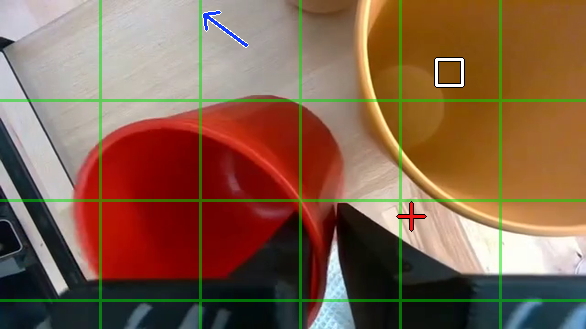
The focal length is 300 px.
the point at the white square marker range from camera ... 6.8 inches
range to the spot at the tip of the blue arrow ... 7.4 inches
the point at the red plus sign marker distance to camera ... 13.0 inches
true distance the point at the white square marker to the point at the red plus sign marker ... 7.8 inches
